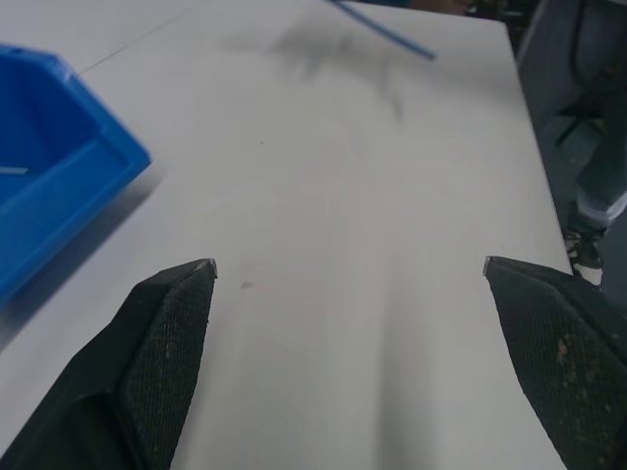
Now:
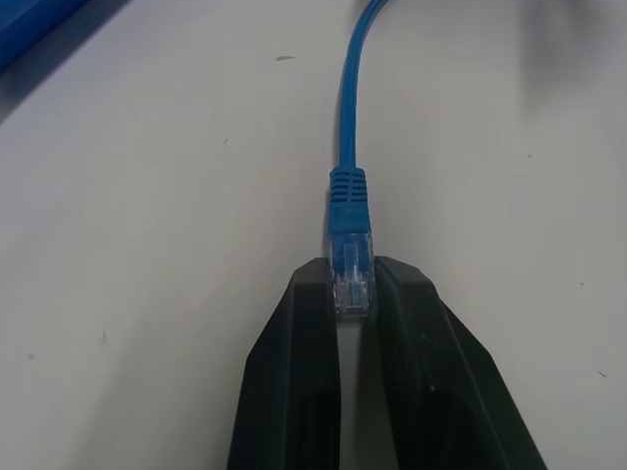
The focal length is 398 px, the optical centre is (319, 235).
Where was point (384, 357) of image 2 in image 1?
on the gripper
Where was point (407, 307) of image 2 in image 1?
on the gripper
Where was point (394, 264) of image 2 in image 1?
on the gripper
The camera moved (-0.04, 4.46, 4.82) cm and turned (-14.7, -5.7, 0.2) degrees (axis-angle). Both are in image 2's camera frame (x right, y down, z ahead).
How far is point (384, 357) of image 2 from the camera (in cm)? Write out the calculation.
Same point in image 1: it moves with the camera, so can't triangulate
Depth: about 8.0 cm
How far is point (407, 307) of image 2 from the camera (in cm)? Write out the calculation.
Same point in image 1: it moves with the camera, so can't triangulate
Depth: about 7.2 cm
